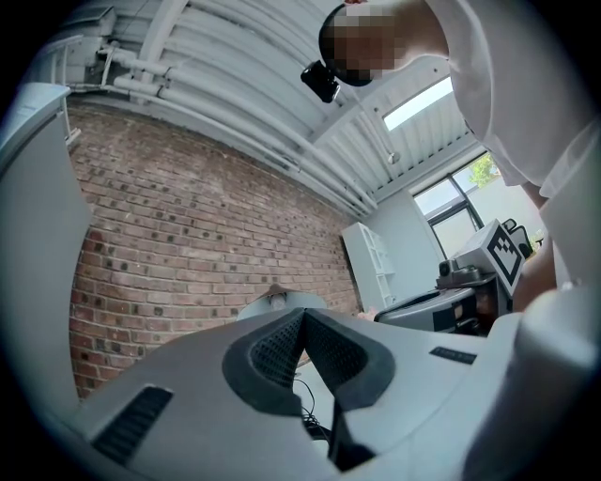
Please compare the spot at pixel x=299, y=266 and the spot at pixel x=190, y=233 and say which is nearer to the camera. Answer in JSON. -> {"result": "spot at pixel x=190, y=233"}
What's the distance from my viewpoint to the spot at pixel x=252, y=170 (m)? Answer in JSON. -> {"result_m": 1.21}
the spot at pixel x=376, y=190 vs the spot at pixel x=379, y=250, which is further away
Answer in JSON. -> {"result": "spot at pixel x=376, y=190"}
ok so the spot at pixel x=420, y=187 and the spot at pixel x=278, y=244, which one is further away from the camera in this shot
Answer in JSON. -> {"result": "spot at pixel x=420, y=187"}
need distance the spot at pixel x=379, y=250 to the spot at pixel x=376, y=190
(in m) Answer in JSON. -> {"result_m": 1.47}
